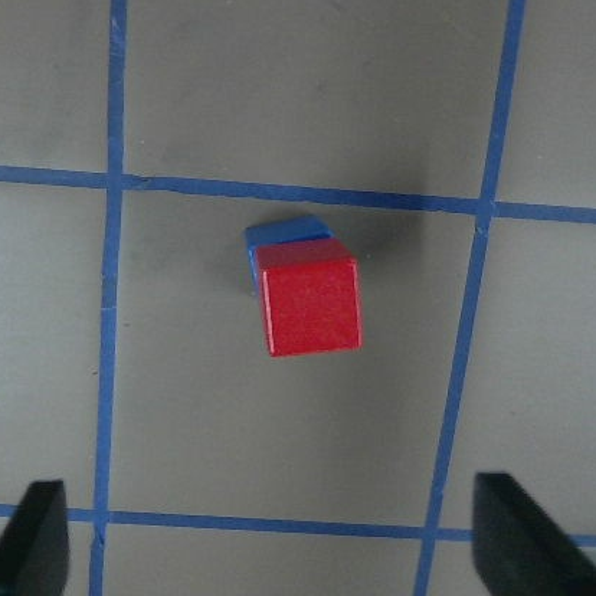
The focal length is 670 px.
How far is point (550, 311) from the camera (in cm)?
44.6
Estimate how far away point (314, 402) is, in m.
0.459
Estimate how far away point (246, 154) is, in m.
0.416
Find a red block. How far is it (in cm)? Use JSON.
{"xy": [307, 278], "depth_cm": 33.1}
